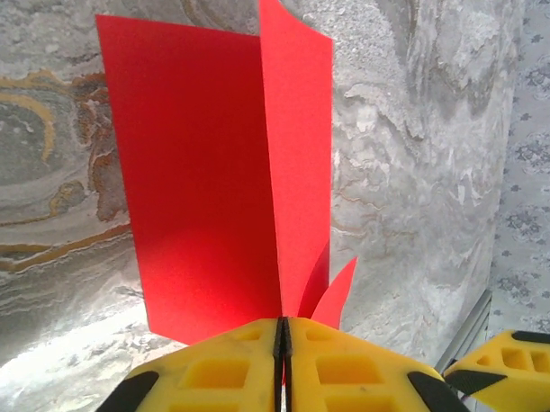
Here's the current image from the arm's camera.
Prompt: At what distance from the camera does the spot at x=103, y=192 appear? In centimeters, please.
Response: Approximately 9.9 cm

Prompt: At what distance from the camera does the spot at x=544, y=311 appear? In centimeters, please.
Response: Approximately 58.3 cm

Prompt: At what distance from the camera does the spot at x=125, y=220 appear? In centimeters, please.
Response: Approximately 10.6 cm

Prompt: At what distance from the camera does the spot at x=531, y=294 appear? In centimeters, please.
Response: Approximately 59.1 cm

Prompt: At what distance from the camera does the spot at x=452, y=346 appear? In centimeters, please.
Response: Approximately 46.1 cm

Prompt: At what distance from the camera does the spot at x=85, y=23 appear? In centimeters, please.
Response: Approximately 8.9 cm

